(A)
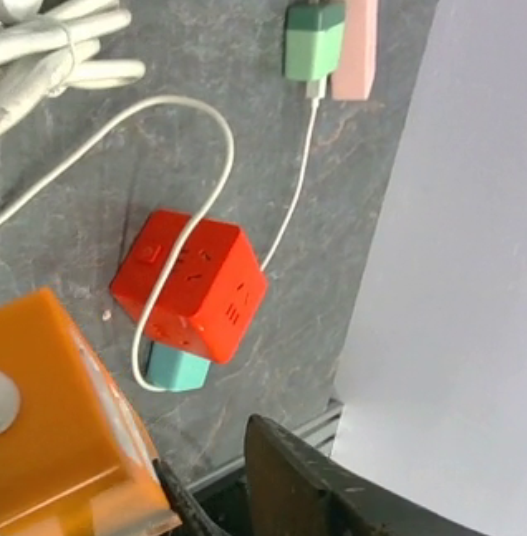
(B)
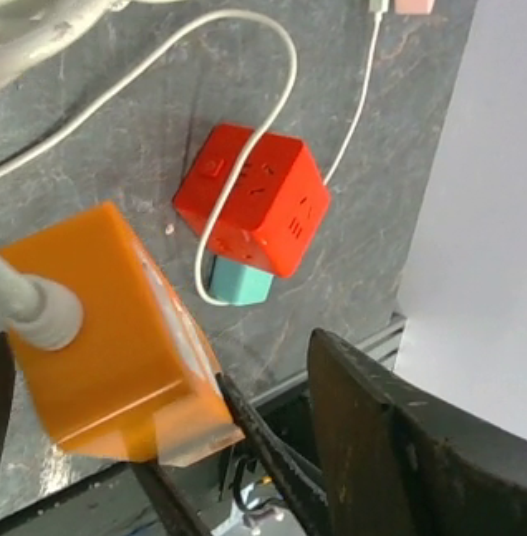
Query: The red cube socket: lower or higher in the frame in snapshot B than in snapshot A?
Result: higher
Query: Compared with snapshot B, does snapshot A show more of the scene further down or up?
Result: up
